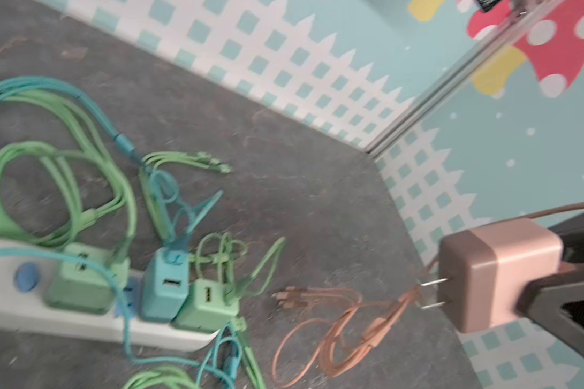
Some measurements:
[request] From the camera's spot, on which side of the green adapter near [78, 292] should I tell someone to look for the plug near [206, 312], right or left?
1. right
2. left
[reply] 1
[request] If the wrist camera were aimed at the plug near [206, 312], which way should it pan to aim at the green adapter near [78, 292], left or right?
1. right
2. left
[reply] 2
